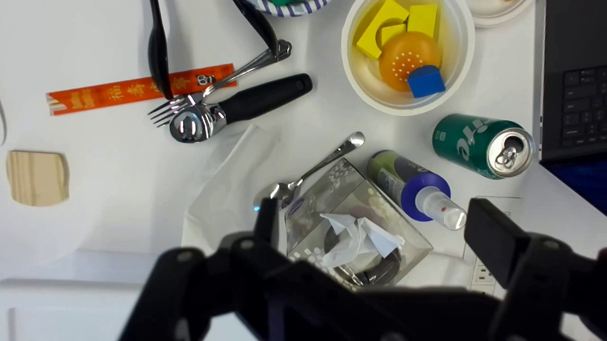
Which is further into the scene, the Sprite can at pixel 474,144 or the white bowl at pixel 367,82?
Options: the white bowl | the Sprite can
the white bowl
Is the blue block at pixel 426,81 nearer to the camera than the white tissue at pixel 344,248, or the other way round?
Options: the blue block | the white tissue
the white tissue
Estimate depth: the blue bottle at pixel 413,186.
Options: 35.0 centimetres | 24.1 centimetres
35.0 centimetres
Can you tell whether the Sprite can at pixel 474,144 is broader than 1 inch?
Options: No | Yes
Yes
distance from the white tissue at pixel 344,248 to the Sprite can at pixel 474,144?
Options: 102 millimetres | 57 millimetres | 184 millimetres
184 millimetres
